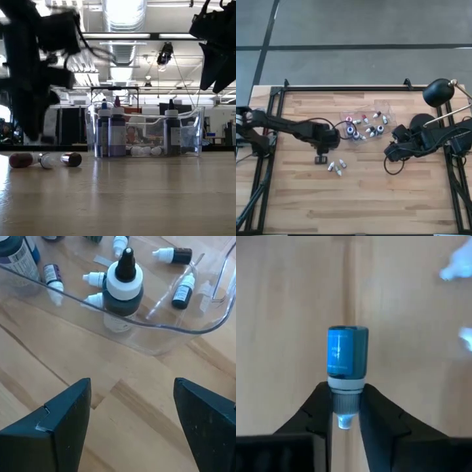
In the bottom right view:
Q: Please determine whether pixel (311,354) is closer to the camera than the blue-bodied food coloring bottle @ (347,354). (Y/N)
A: N
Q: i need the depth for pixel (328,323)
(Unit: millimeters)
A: 122
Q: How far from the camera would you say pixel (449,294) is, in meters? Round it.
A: 0.12
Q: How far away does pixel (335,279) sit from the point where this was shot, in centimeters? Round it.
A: 12
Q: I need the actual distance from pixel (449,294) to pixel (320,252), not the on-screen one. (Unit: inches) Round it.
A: 3
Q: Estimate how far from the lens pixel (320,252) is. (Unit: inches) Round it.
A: 5
